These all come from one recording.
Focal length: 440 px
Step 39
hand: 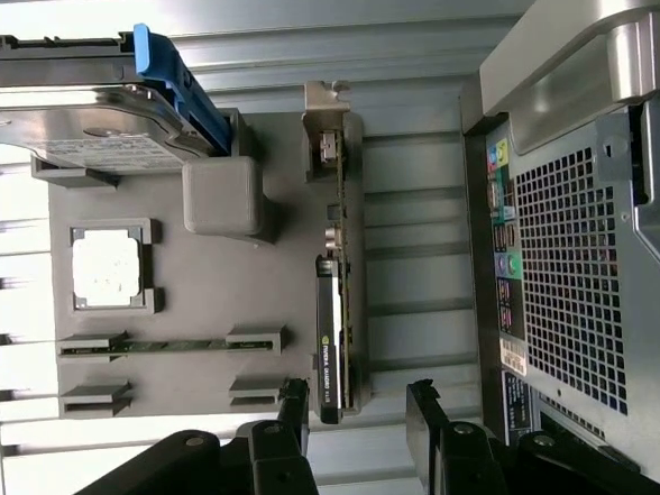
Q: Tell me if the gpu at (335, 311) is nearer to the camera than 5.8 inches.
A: no
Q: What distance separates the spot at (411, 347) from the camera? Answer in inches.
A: ~12.3 inches
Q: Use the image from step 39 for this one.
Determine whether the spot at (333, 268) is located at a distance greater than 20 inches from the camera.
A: no
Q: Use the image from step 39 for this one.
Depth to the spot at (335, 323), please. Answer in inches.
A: ~9.1 inches
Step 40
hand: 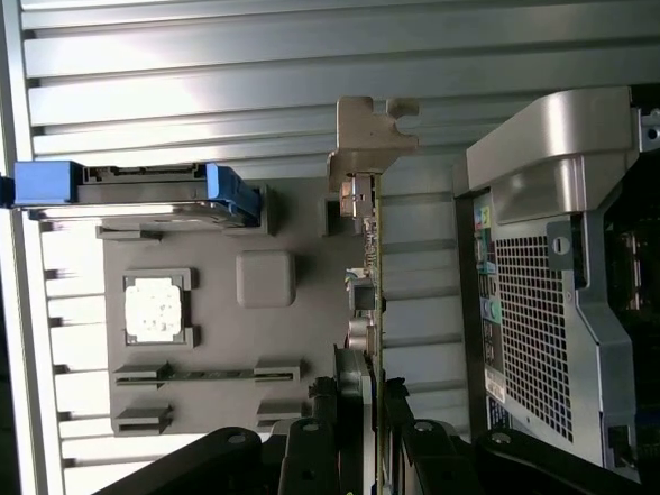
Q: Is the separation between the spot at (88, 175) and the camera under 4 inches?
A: no
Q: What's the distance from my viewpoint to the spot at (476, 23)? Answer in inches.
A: ~14.6 inches
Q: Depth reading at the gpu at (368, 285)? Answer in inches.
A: ~6.3 inches
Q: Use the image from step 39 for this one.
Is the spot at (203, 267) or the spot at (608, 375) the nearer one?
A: the spot at (608, 375)
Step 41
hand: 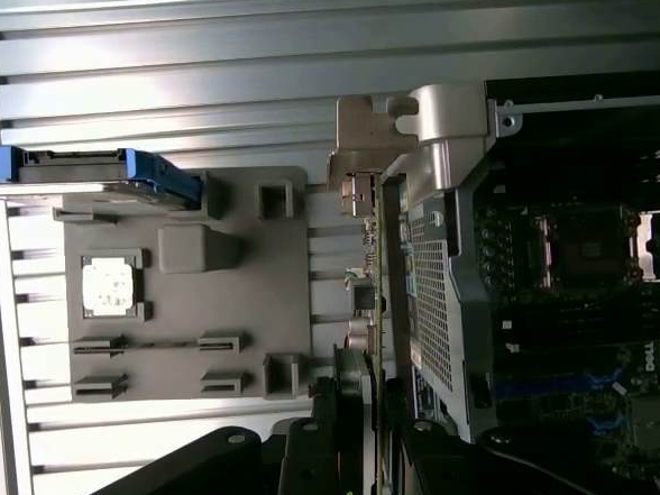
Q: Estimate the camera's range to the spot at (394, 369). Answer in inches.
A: ~15.5 inches
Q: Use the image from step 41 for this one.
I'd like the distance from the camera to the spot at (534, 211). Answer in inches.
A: ~15.2 inches
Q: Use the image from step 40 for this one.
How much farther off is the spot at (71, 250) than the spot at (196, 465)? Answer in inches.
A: ~11.1 inches
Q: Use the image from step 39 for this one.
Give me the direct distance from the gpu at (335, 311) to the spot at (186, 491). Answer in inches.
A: ~5.8 inches
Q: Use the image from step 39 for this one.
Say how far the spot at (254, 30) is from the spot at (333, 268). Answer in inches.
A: ~7.6 inches
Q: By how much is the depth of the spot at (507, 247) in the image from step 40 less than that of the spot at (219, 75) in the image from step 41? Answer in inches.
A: 4.5 inches
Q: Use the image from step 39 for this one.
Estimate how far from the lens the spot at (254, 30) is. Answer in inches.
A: ~12.4 inches
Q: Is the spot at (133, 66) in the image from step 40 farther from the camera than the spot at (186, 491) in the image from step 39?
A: yes
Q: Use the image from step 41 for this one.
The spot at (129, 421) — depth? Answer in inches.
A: ~15.9 inches
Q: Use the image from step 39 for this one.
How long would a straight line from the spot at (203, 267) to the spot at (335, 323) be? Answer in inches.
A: ~4.8 inches
